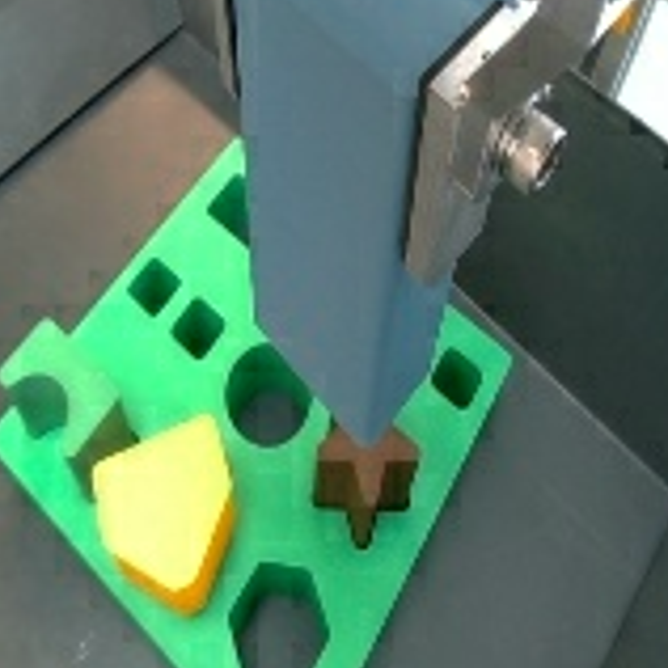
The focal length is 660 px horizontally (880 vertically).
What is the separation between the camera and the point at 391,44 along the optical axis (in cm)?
11.4

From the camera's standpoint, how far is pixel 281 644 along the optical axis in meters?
0.39

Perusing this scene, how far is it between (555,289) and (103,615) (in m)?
0.33

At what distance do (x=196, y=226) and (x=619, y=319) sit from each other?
0.28m

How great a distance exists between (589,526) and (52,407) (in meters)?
0.34

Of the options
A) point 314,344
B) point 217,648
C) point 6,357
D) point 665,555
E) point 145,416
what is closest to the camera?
point 314,344

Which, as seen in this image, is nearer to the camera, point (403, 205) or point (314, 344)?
point (403, 205)

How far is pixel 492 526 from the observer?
0.43 m

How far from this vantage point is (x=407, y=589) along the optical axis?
0.42 meters

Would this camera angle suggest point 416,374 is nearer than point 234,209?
Yes

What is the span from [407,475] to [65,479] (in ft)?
0.64

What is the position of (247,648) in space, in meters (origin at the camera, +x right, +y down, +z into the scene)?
(-0.051, 0.137, 0.391)

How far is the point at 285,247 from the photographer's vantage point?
16.7 cm

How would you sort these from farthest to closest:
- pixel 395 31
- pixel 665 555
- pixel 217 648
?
1. pixel 665 555
2. pixel 217 648
3. pixel 395 31

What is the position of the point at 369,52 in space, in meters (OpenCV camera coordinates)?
(0.006, -0.037, 0.114)

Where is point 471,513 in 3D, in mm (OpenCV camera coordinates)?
(88, 86, 435)

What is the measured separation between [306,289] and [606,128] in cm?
28.8

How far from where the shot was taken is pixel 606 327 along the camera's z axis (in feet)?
1.43

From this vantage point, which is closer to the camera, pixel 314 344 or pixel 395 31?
pixel 395 31

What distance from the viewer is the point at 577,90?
392 millimetres

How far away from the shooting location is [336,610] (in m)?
0.36

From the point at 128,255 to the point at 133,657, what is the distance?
8.51 inches

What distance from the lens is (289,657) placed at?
0.39 meters
